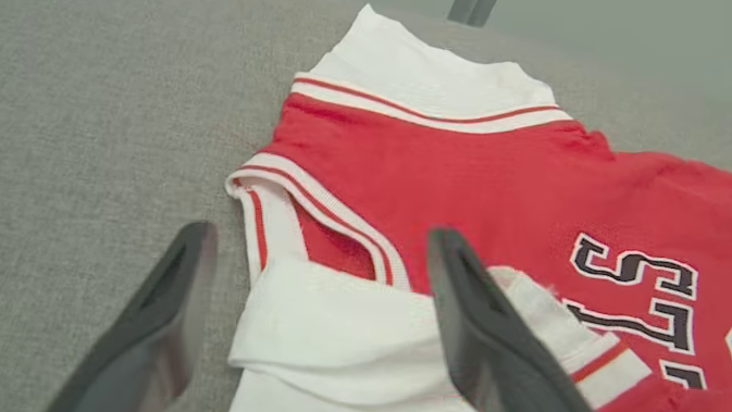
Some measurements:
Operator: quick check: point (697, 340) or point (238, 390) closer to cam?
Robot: point (238, 390)
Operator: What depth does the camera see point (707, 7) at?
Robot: 31.7 inches
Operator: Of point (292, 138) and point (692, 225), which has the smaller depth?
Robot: point (292, 138)
